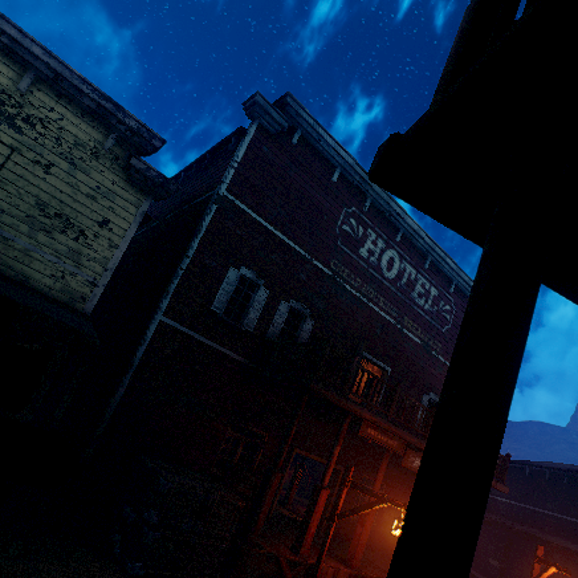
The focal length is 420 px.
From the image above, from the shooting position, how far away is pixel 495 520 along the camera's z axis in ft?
64.6

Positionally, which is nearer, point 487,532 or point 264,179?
point 264,179

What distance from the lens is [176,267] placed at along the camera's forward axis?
11.6 m

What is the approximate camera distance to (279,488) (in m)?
12.7

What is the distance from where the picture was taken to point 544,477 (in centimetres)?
2101

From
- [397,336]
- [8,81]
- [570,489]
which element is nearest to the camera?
[8,81]

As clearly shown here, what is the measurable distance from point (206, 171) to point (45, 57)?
570cm

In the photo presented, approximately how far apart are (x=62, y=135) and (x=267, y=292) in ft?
21.1

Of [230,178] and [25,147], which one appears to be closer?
[25,147]

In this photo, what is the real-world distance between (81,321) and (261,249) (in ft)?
19.0

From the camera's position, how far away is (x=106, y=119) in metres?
10.3

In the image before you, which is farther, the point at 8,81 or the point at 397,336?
the point at 397,336

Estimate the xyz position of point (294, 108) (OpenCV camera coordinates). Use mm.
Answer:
(194, -5543, 13645)

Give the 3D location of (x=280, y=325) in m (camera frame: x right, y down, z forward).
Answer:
(-0.26, 1.17, 13.11)

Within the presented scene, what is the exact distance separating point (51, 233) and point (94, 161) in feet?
6.67

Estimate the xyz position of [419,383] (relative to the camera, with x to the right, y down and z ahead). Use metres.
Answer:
(5.35, 3.92, 17.06)

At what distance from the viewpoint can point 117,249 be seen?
1037cm

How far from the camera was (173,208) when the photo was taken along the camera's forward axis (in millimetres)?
15635

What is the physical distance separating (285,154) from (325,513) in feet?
38.9

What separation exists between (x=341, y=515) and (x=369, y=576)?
3177mm

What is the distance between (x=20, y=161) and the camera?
30.7ft

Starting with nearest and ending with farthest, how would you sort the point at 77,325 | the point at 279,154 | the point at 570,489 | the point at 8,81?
1. the point at 77,325
2. the point at 8,81
3. the point at 279,154
4. the point at 570,489

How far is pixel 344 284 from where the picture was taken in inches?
585
